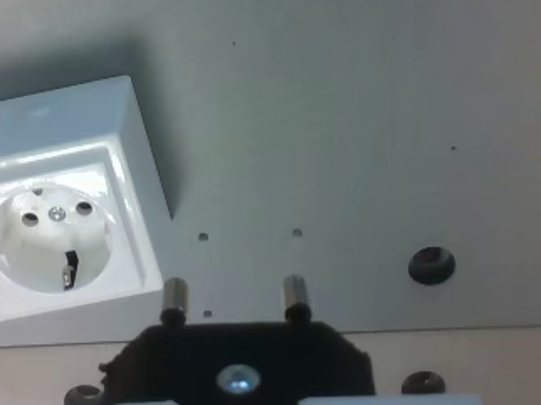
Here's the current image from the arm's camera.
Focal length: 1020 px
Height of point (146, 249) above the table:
47 millimeters.
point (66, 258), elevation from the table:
35 millimeters.
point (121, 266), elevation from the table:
51 millimeters.
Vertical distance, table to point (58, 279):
44 millimeters.
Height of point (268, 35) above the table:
0 millimeters.
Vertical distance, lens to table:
333 millimeters.
